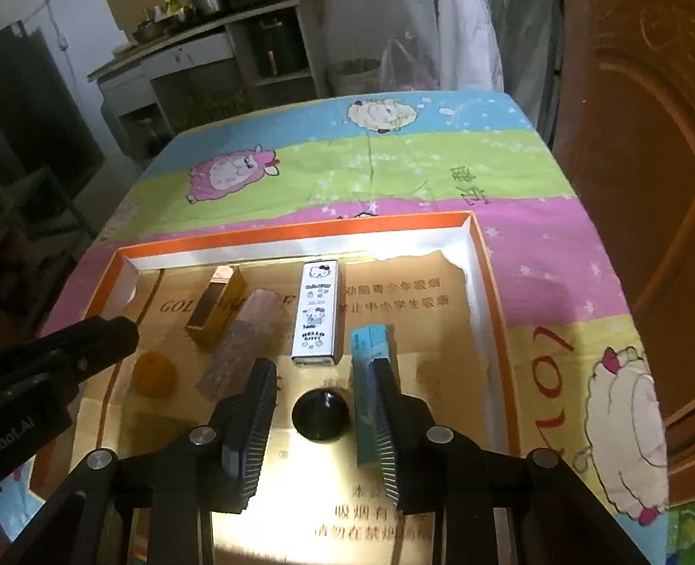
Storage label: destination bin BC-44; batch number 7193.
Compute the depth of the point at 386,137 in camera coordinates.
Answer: I'd estimate 373mm.
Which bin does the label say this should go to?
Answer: It should go to bin BC-44.
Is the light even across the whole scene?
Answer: No, the tray is brightly lit while the background at the upper left is much darker.
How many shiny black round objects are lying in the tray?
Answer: Just one
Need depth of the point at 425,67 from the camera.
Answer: Close to 1087mm.
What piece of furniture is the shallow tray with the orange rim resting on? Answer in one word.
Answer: Table
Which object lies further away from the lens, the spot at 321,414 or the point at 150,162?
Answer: I think the point at 150,162.
